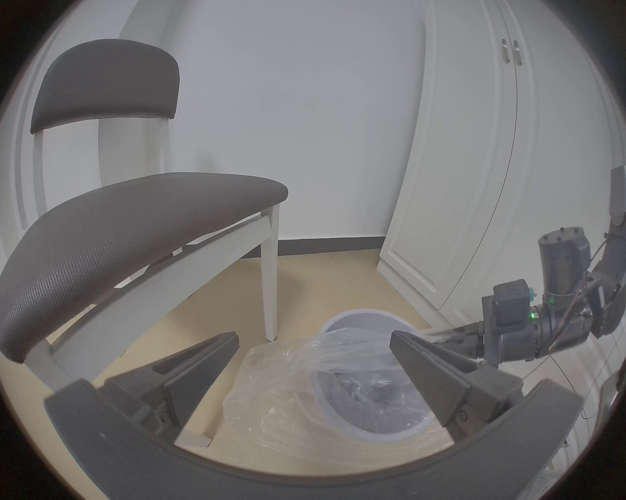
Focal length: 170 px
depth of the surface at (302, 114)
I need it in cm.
56.9
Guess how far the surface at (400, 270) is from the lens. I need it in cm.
71.1
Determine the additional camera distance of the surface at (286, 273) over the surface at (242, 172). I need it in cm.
15.0
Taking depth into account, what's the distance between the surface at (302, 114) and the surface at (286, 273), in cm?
69.0
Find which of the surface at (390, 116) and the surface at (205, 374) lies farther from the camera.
surface at (390, 116)
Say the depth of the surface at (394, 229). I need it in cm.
73.9
